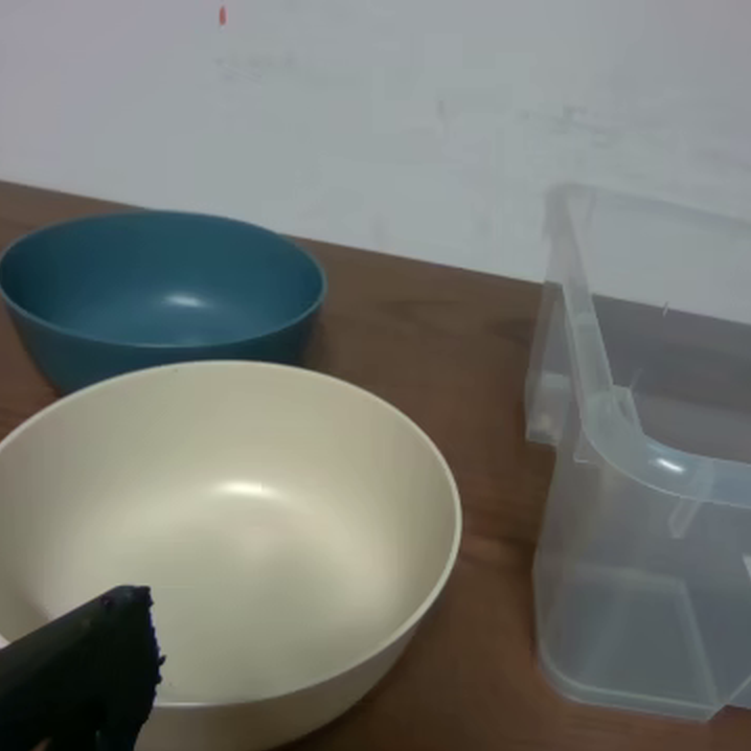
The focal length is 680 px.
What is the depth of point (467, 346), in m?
0.51
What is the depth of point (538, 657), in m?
0.28
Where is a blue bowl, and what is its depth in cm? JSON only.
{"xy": [139, 289], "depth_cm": 43.2}
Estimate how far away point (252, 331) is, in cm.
43.3
